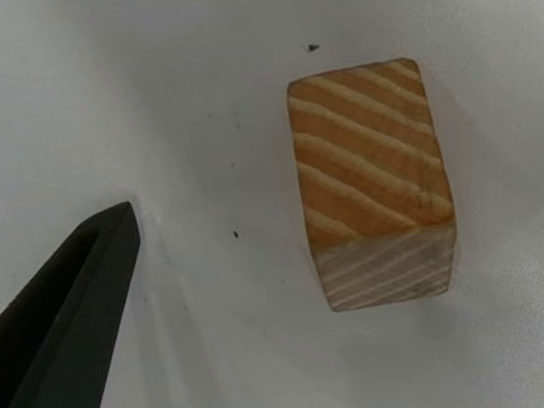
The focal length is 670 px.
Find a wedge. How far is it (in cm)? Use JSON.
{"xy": [374, 182], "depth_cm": 11.3}
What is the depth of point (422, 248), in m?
0.117
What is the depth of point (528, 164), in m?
0.132
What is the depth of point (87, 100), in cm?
12.3
